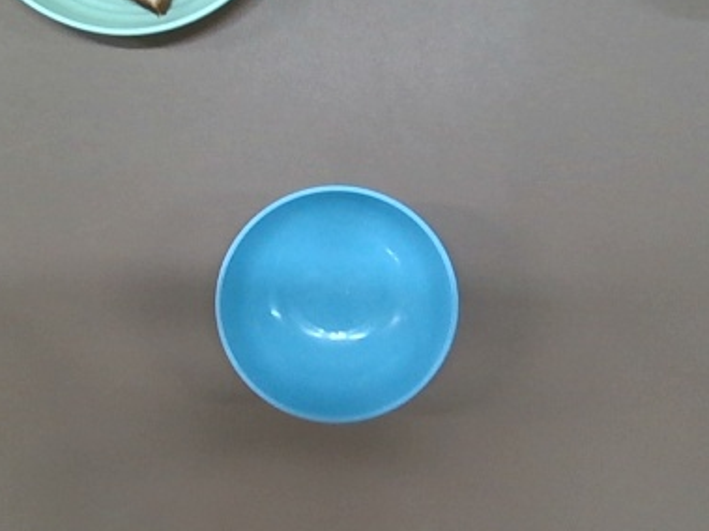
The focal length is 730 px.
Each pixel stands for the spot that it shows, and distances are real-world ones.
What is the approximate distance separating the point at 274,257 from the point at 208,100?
0.102 metres

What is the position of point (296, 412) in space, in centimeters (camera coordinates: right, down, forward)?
(-3.4, 8.4, 41.3)

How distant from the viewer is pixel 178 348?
45.7 cm

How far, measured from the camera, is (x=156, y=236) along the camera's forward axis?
444 millimetres

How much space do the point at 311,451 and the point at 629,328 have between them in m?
0.216

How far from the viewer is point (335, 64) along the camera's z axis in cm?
43.0

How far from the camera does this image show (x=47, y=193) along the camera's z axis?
43.8 centimetres

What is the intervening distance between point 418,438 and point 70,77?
1.022 feet

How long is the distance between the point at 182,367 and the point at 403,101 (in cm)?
21.5

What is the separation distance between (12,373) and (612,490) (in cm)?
39.9

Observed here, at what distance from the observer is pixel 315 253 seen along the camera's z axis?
1.423 feet

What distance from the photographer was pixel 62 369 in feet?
1.500

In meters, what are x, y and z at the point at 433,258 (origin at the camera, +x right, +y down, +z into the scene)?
(0.043, -0.003, 0.408)

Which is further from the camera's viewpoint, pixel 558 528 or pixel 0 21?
pixel 558 528

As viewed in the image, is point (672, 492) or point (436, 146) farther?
point (672, 492)

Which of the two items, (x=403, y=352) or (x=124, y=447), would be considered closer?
(x=403, y=352)

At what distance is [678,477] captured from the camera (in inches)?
18.81

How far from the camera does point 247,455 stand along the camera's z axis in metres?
0.470

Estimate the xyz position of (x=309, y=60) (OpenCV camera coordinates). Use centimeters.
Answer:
(-2.7, -12.0, 42.9)

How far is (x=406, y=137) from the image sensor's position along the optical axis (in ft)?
1.437

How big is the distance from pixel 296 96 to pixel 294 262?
99 mm
